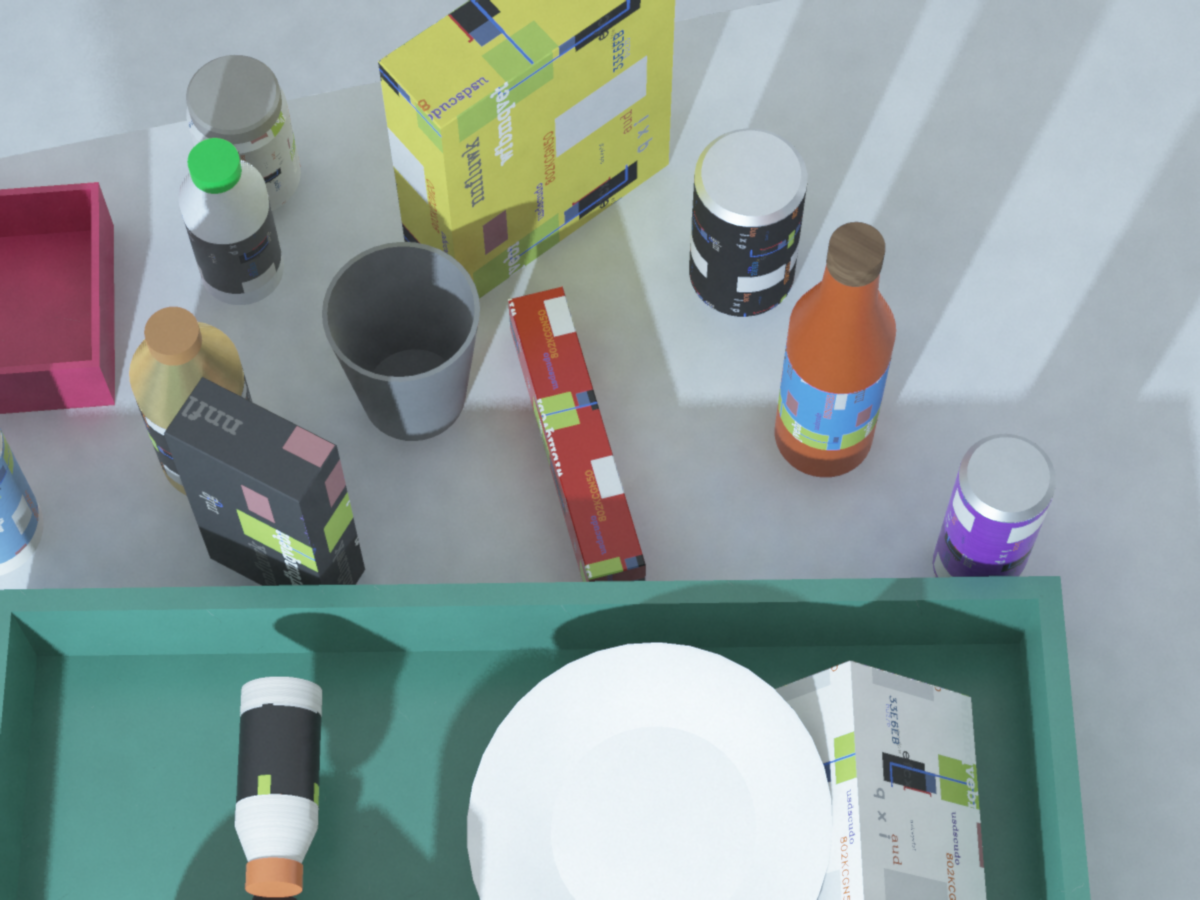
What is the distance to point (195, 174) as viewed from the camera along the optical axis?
58.55 inches

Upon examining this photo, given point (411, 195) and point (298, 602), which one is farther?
point (411, 195)

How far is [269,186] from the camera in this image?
1.59 meters

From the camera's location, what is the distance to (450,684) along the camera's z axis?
58.70 inches

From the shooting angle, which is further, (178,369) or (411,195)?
(411,195)

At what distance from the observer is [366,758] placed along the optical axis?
1.47 m

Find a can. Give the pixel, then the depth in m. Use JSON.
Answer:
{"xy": [995, 509], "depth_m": 1.393}

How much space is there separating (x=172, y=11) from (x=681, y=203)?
1.19 meters

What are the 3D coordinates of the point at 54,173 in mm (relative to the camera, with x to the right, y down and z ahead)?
(-348, -176, 1638)

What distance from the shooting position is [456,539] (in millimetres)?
1532

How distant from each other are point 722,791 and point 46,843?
1.265ft

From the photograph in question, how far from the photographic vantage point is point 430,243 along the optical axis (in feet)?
5.11

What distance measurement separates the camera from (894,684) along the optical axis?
1396 mm

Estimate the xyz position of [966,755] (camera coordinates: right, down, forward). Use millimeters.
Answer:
(202, 168, 1415)

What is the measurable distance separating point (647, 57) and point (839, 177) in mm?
189

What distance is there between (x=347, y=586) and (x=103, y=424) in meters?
0.22

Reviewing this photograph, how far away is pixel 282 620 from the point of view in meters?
1.45
